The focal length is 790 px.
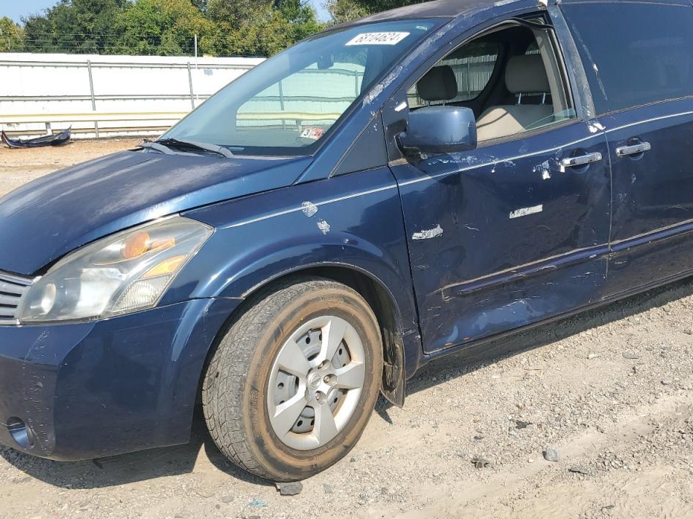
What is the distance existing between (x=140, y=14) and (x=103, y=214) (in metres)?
67.1

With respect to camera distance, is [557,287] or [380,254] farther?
[557,287]

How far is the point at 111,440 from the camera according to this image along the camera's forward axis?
283cm

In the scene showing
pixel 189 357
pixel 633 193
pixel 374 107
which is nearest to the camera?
pixel 189 357

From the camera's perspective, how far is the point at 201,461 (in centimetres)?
331

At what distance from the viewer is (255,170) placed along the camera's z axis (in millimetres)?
3099

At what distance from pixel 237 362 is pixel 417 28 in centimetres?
181

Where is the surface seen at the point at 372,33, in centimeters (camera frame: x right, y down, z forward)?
(13, -111, 384)

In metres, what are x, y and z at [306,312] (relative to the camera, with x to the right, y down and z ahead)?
(-0.15, 0.20, 2.95)

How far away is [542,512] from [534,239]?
1309mm

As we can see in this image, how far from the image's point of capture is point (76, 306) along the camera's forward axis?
272 cm

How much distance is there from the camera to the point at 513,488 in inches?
117

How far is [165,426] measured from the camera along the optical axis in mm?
2856

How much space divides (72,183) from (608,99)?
2634 millimetres

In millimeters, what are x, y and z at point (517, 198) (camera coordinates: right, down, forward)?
(778, -279, 3556)

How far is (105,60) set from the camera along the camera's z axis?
82.3 ft

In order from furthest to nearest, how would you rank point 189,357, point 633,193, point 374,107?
1. point 633,193
2. point 374,107
3. point 189,357

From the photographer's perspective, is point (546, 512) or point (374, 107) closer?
point (546, 512)

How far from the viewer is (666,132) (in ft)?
13.4

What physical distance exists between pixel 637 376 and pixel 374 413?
4.49ft

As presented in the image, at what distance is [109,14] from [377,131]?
234ft

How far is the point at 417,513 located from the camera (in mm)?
2861

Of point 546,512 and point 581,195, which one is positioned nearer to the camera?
point 546,512
